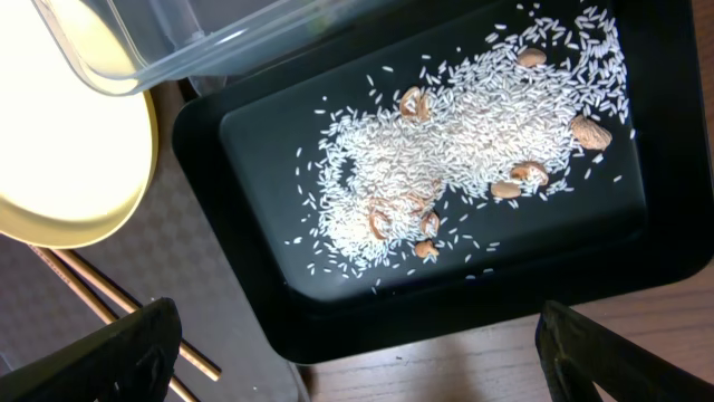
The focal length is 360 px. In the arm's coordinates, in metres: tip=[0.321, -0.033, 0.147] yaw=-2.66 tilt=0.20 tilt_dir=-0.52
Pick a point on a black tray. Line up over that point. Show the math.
Black tray: at (606, 241)
Spot straight below the gripper: (379, 193)
Offset right in the picture ≈ 0.150 m
Offset up in the picture ≈ -0.030 m
Picture right, in the arm's axes = (cos(yaw), sin(yaw)) = (cos(-2.66), sin(-2.66)) = (-0.886, -0.463)
Picture up, in the arm's axes = (-sin(yaw), cos(yaw)) = (0.463, -0.886)
Move = offset right × picture right + offset up × picture up = 0.150 × (-0.886, -0.463) + (-0.030) × (0.463, -0.886) = (-0.147, -0.043) m
New position = tip + move = (0.321, -0.033) + (-0.147, -0.043) = (0.174, -0.076) m
Length of the move = √((-0.147)² + (-0.043)²) = 0.153 m
Lined up before the move (within 0.02 m)? 0.153 ≥ 0.02, so no
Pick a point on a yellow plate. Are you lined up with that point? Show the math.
Yellow plate: at (78, 133)
Spot straight below the gripper: (379, 193)
Offset right in the picture ≈ -0.219 m
Offset up in the picture ≈ 0.037 m
Picture right, in the arm's axes = (cos(yaw), sin(yaw)) = (cos(-2.66), sin(-2.66)) = (-0.886, -0.463)
Picture up, in the arm's axes = (-sin(yaw), cos(yaw)) = (0.463, -0.886)
Move = offset right × picture right + offset up × picture up = -0.219 × (-0.886, -0.463) + 0.037 × (0.463, -0.886) = (0.211, 0.069) m
New position = tip + move = (0.321, -0.033) + (0.211, 0.069) = (0.532, 0.036) m
Length of the move = √(0.211² + 0.069²) = 0.222 m
Lined up (within 0.02 m)? 0.222 ≥ 0.02, so no
